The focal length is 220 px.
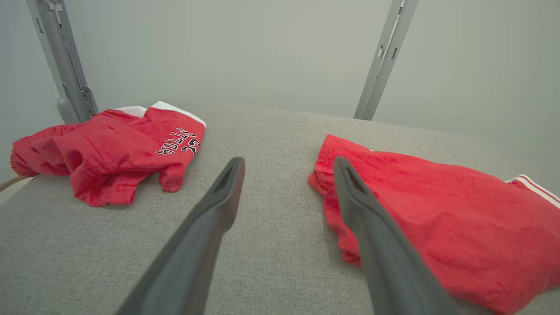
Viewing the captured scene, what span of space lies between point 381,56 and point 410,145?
1.397ft

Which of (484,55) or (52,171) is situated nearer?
(52,171)

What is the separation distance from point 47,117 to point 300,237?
803 mm

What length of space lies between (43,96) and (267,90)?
648 millimetres

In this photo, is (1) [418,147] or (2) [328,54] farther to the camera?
(2) [328,54]

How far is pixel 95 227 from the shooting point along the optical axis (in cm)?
21.6

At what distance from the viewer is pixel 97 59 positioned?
714mm

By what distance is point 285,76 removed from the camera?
742 millimetres

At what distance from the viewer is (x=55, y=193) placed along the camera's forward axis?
0.24m

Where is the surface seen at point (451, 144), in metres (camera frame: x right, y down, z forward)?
(0.362, -0.027, 0.457)

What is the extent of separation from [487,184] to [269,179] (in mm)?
279

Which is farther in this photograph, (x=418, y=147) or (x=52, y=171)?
(x=418, y=147)

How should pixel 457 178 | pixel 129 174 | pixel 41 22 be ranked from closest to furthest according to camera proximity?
pixel 129 174, pixel 457 178, pixel 41 22

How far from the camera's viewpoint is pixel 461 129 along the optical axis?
0.84 metres

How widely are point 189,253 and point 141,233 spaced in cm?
19.5

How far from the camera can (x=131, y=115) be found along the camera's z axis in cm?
37.8

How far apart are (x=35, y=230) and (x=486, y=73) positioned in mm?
1139

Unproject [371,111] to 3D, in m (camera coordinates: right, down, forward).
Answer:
(0.342, -0.172, 0.819)

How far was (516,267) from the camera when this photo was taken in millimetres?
187

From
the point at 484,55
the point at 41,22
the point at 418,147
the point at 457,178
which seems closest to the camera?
the point at 457,178

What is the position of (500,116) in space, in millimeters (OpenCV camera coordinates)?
(847, -155, 805)

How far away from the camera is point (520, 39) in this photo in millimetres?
653

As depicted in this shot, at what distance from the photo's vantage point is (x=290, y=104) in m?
0.80
